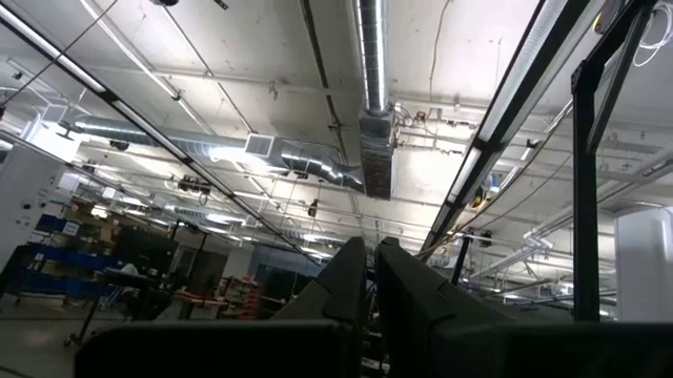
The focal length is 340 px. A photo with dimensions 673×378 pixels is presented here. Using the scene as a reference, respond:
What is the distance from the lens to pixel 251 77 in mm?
2896

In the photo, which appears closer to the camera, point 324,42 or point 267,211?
point 324,42

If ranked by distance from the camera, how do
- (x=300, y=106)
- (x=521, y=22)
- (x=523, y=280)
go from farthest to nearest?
(x=523, y=280)
(x=300, y=106)
(x=521, y=22)

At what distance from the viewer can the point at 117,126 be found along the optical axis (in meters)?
3.741

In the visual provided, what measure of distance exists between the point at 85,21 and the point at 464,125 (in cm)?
312.0

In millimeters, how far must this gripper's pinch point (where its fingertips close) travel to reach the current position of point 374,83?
2254

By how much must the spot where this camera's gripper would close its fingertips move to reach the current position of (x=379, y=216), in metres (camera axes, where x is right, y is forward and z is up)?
(0.565, 4.857, -0.344)

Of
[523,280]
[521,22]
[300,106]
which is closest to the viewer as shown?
[521,22]

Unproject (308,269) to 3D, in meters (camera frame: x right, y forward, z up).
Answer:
(-0.438, 4.833, -1.099)

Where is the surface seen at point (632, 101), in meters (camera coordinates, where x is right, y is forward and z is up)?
(1.988, 2.285, 0.616)

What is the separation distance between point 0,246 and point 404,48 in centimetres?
435.1

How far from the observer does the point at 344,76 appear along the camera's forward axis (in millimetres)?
2687

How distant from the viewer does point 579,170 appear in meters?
0.810

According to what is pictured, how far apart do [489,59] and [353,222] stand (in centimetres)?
328.1

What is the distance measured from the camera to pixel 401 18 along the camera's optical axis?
82.93 inches

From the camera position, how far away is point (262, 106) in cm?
325.5

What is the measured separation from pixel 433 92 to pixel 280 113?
1.472 meters

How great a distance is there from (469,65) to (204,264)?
12.682 feet

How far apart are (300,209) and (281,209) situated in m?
0.281

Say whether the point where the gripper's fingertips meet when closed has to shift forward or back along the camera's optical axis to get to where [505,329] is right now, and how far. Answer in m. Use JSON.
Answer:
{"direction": "back", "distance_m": 0.071}

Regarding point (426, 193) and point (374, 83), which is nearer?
point (374, 83)

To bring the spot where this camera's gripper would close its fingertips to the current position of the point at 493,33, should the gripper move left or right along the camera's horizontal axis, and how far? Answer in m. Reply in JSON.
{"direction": "right", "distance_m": 0.930}

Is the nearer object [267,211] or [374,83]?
[374,83]

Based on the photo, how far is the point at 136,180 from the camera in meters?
4.911

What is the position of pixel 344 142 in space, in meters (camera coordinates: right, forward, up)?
(0.050, 3.526, 0.513)

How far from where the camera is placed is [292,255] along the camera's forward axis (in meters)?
4.898

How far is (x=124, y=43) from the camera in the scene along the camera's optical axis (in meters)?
2.814
